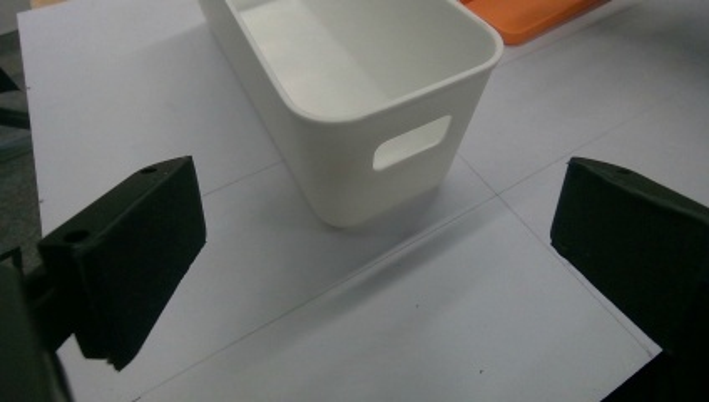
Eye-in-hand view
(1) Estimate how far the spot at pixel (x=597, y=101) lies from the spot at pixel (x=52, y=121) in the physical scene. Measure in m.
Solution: About 0.402 m
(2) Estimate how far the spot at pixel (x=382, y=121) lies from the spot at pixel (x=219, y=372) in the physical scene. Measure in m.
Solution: About 0.138 m
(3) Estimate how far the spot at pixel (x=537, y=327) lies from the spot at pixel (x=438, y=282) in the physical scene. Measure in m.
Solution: About 0.052 m
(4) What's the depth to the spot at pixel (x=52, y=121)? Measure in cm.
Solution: About 26.5 cm
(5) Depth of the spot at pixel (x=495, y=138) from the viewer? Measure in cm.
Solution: About 24.8 cm
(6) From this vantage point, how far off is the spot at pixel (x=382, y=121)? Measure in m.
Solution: About 0.138 m
